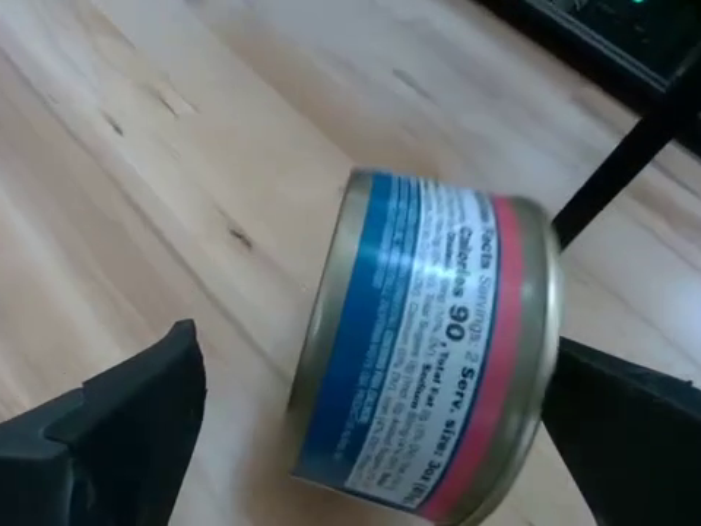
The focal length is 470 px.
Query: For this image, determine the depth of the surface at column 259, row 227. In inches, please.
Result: 7.5 inches
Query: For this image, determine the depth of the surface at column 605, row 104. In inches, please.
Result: 13.5 inches
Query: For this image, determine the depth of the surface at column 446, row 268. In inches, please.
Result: 3.5 inches
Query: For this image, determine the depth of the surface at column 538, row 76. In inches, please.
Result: 13.4 inches
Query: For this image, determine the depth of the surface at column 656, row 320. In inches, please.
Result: 8.8 inches
